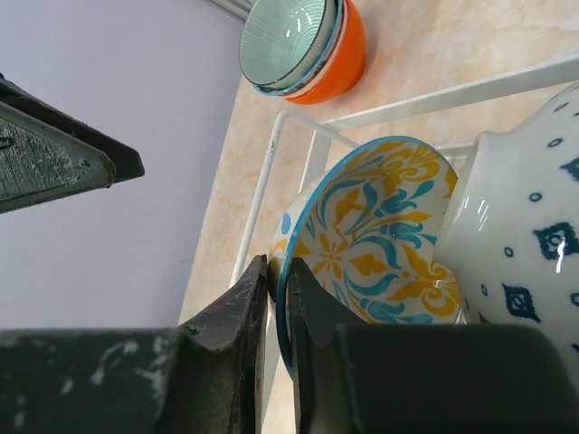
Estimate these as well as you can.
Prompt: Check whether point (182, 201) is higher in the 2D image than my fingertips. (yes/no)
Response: yes

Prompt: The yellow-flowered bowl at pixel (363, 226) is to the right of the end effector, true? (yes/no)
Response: yes

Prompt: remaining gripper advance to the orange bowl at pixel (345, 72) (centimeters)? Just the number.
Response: 24.3

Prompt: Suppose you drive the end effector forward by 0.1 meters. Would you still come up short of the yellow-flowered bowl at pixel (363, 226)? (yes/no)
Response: no

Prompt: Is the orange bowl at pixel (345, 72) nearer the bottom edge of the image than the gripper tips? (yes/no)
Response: no

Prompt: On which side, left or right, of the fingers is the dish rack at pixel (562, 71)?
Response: right

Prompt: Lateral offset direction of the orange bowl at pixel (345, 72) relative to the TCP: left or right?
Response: right

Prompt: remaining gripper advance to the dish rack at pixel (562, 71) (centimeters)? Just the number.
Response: 2.0

